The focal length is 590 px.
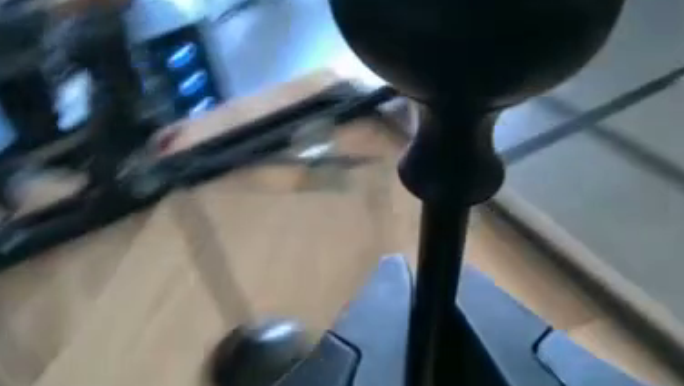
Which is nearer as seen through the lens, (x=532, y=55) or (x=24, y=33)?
(x=532, y=55)

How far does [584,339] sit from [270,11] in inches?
125.38

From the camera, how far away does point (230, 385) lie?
1.184 ft

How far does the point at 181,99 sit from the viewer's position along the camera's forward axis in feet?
7.58

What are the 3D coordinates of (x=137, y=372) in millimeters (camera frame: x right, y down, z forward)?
(-133, 117, 394)

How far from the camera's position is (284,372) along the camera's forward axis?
361mm

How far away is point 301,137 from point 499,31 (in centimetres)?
77.8

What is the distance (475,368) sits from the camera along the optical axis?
7.4 centimetres

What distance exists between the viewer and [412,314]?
0.08 meters

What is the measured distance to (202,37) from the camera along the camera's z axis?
2273 millimetres

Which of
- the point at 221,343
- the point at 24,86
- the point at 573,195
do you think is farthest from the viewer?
the point at 573,195

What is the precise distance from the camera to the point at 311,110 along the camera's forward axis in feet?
2.85

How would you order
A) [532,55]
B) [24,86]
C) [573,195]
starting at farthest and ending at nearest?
[573,195]
[24,86]
[532,55]

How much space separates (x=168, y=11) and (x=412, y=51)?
96.89 inches

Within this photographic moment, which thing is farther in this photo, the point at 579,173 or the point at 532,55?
the point at 579,173

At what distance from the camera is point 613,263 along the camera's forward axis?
1.64 meters

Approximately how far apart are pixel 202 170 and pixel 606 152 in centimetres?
164.1

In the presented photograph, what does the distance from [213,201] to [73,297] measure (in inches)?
10.41

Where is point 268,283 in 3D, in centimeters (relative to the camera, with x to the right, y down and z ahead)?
(-5.3, 6.5, 43.4)

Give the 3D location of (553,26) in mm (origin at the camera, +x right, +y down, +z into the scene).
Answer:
(24, -19, 65)

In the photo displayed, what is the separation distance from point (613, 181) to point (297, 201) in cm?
167.4

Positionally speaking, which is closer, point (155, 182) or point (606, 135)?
point (155, 182)

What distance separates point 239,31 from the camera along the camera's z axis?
10.662ft
